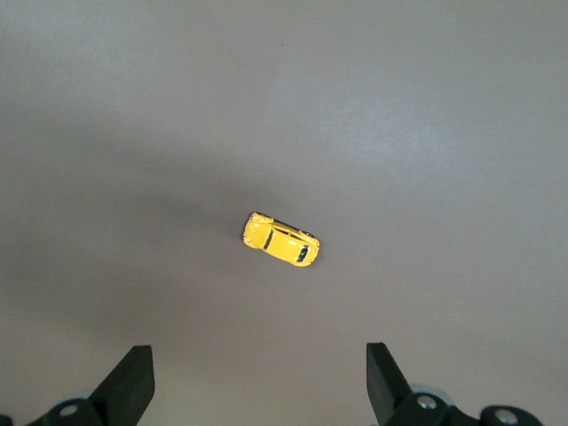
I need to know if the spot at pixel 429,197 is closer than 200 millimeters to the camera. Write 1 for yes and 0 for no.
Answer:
0
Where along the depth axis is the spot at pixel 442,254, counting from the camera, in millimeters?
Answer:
498 millimeters
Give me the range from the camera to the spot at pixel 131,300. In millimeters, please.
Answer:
558 millimeters
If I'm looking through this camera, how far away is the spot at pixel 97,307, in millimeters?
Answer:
565 millimeters
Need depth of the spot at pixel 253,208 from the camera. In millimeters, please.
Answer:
518 millimeters
